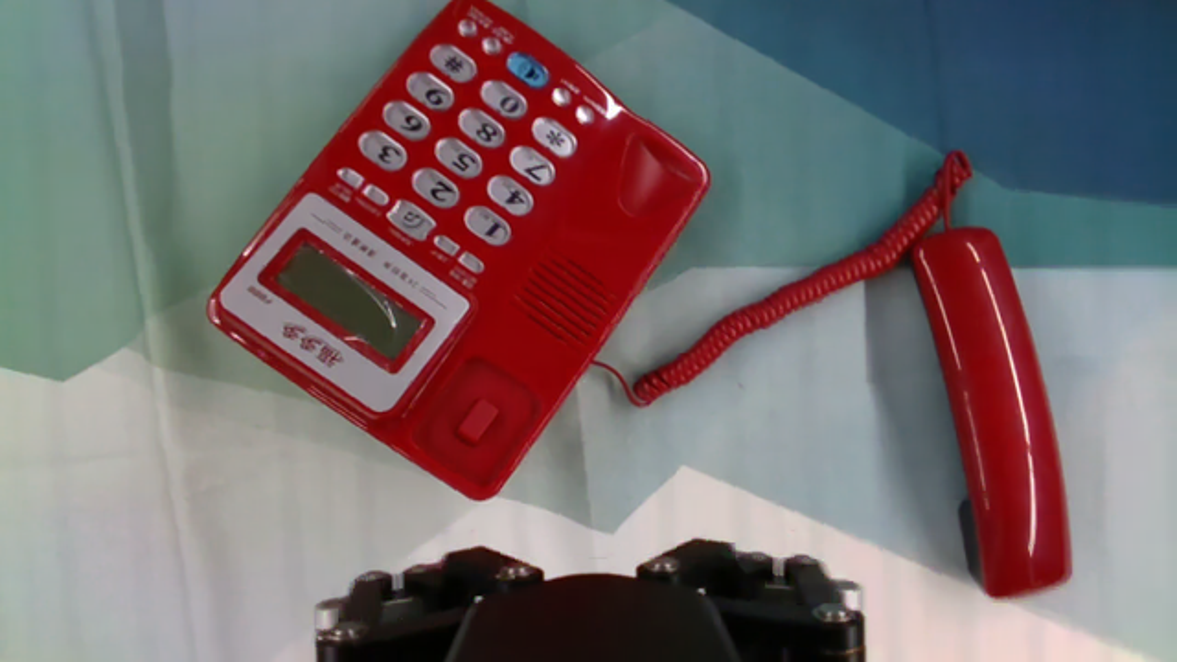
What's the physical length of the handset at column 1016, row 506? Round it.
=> Around 7 inches
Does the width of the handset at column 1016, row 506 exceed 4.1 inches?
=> No
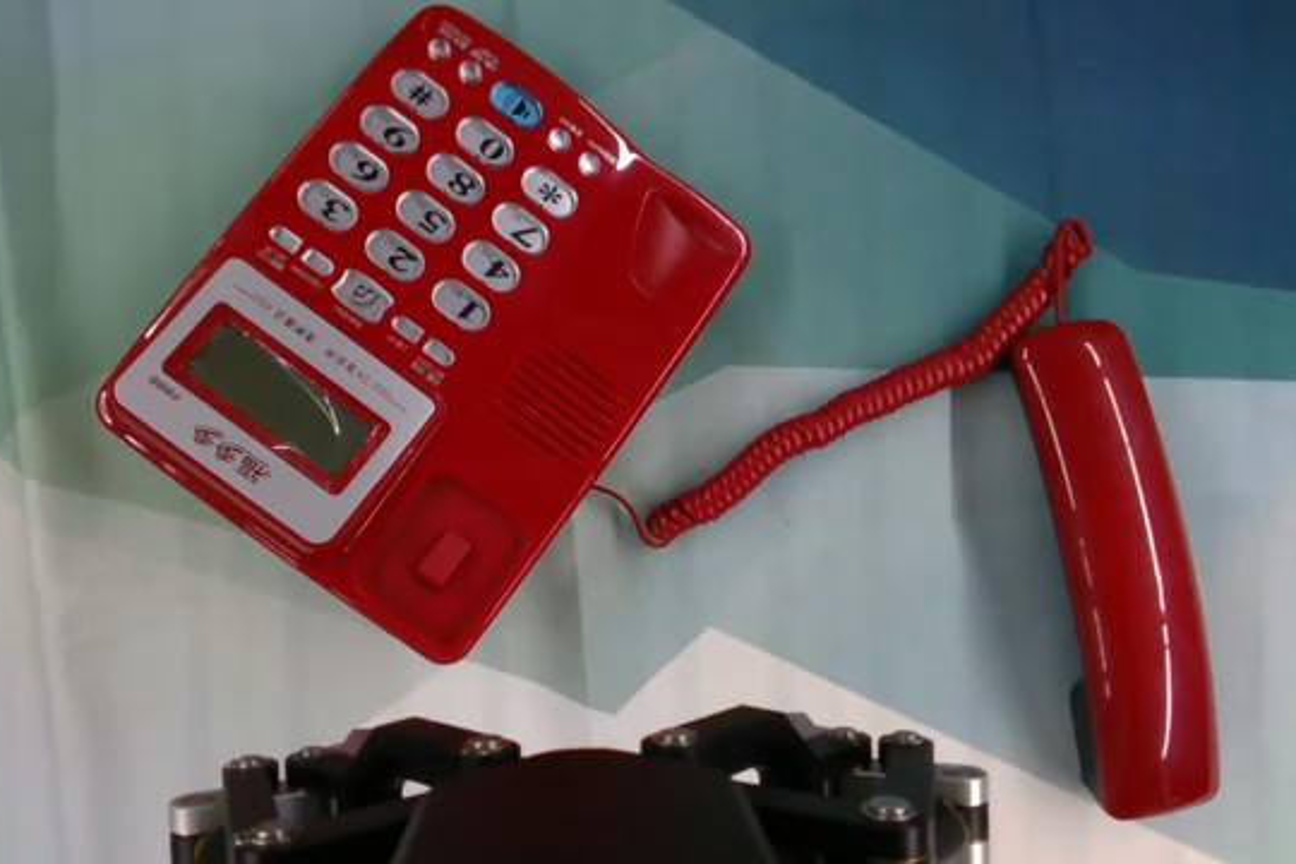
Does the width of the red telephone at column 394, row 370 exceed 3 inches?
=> Yes
